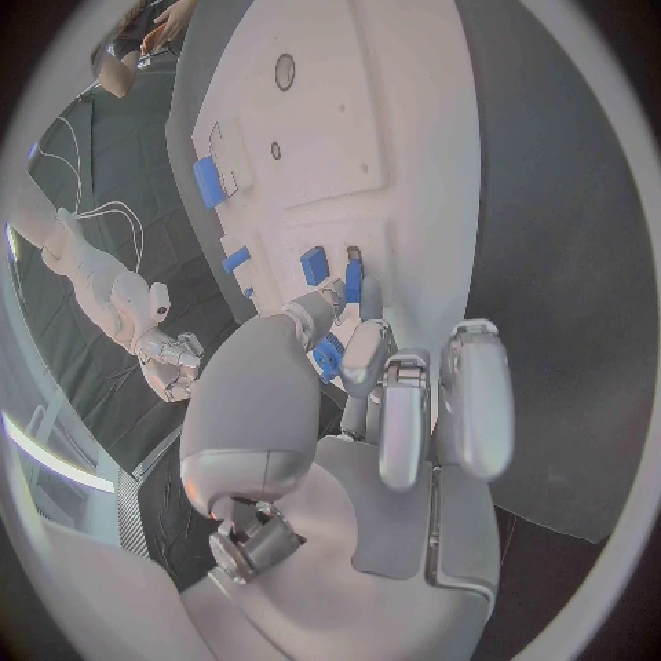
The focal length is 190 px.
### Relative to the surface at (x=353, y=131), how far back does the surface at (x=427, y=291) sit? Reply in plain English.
The gap is 2.8 centimeters.

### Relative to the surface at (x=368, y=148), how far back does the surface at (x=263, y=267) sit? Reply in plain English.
The gap is 15.2 centimeters.

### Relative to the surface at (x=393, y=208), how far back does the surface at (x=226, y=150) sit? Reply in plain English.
The gap is 4.5 centimeters.

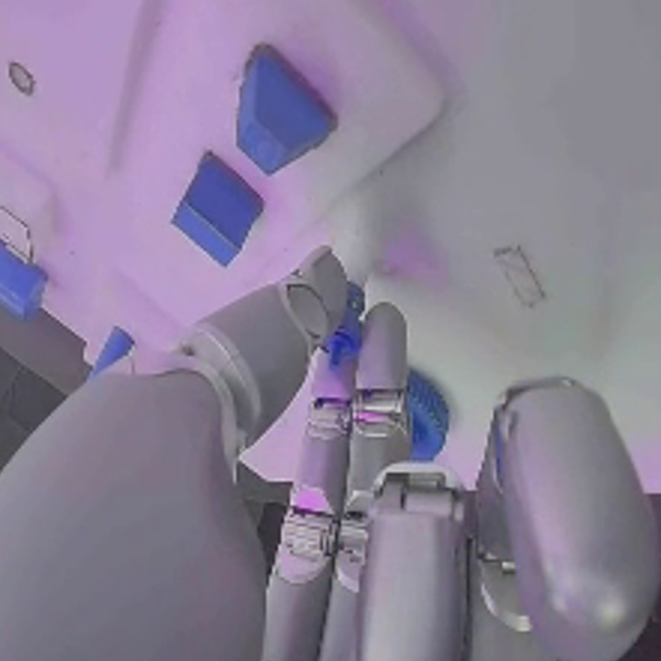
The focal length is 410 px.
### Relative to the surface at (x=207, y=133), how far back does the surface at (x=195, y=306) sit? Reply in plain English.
The gap is 8.4 centimeters.

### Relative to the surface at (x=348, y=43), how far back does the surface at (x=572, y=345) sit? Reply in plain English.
The gap is 3.7 centimeters.

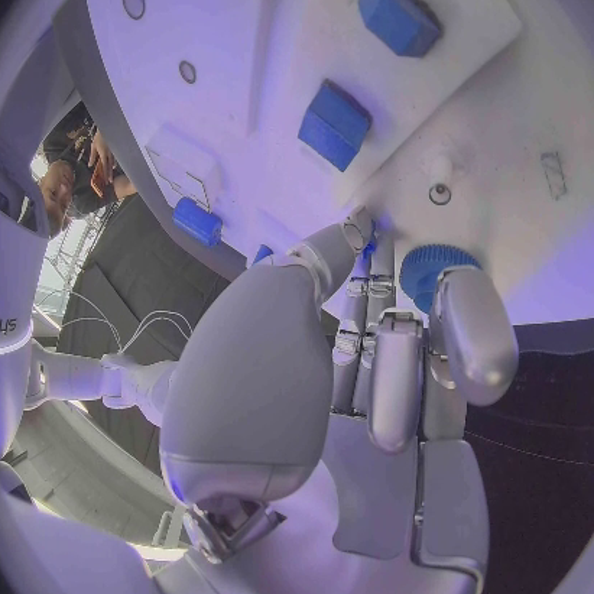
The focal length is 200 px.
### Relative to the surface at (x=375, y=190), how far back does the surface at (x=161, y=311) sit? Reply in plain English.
The gap is 102.9 centimeters.

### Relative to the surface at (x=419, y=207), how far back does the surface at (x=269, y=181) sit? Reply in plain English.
The gap is 4.7 centimeters.

